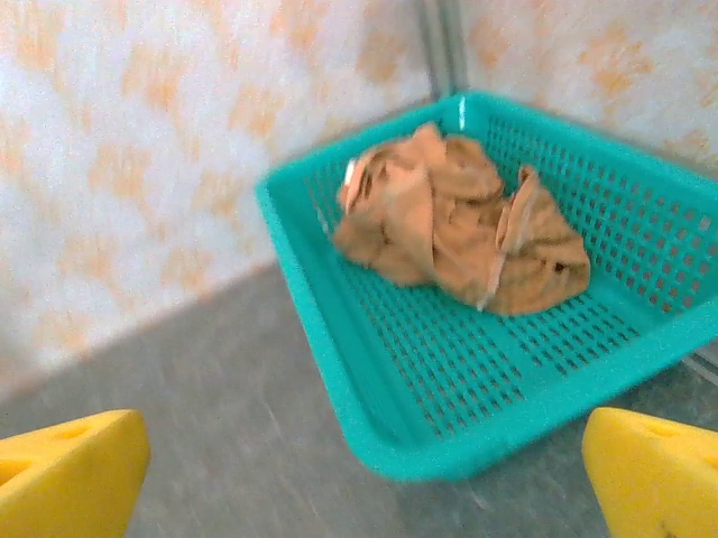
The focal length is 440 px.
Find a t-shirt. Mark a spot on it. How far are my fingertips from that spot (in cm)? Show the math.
Where the fingertips would meet: pixel (365, 430), depth ~ 9.3 cm
T-shirt: pixel (448, 219), depth ~ 37.4 cm
Forward = object depth - fingertip depth = 37.4 - 9.3 = 28.1 cm
Right of the fingertips ~ 7.2 cm
Down from the fingertips ~ -7.5 cm
Straight-line distance = sqrt(forward**2 + right**2 + down**2) = sqrt(28.1**2 + 7.2**2 + (-7.5)**2) = 30.0 cm
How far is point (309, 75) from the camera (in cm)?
43.7
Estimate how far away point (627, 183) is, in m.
0.303
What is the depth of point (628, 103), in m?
0.311
